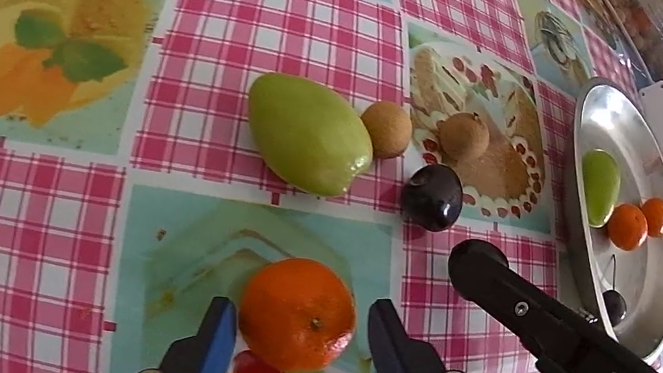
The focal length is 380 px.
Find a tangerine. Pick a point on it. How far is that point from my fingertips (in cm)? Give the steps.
Where the fingertips would meet: at (297, 305), depth ≈ 13.1 cm
Tangerine: at (297, 314), depth ≈ 11.5 cm
Forward = object depth − fingertip depth = 11.5 − 13.1 = -1.6 cm
Right of the fingertips ≈ 0.0 cm
Down from the fingertips ≈ -0.1 cm
Distance = √(forward² + right² + down²) = √((-1.6)² + 0.0² + (-0.1)²) = 1.6 cm
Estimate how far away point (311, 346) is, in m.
0.115
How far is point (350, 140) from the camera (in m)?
0.134
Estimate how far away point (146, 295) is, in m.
0.132
